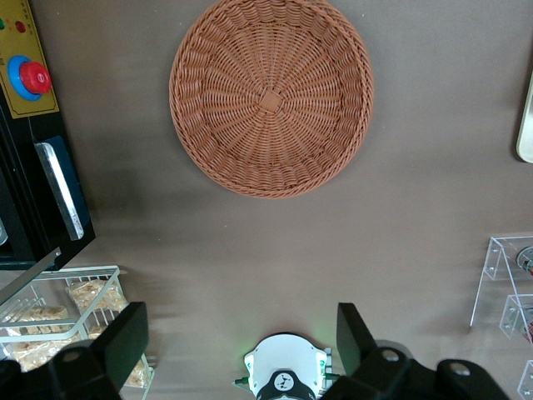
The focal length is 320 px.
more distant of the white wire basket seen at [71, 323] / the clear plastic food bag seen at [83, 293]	The clear plastic food bag
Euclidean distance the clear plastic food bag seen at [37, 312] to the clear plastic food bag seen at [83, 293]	0.081 m
